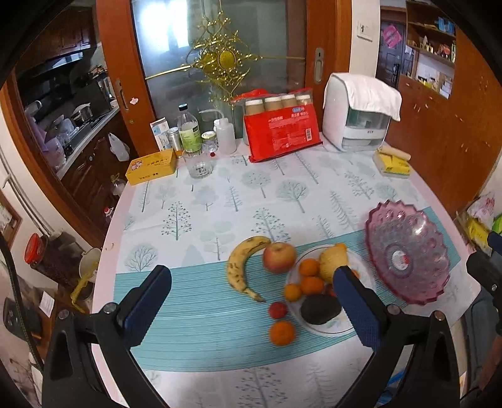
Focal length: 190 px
> For the apple @ (x=279, y=255) to reach the location of the banana @ (x=236, y=264), what distances along the camera's left/right, up/down and forward/back are needed? Give it in mm. Positive means left and down and forward.
82, 22, 22
> Is the banana down or up from the white plate @ (x=339, y=326), going by the image?
up
> If you use the banana as a reference, is the white plate @ (x=339, y=326) on the left or the right in the photo?
right
> With fingers that open to 40 millimetres, is the apple too wide for the gripper to close around it? Write 1 for yes and 0 for no.
1
> For the banana @ (x=236, y=264) to reach the location of the small red fruit @ (x=278, y=309), what distances along the camera's left/right, up/down and forward/back are needed? Give it in mm. Use signs: + is left and down and forward.
-76, 70, -61
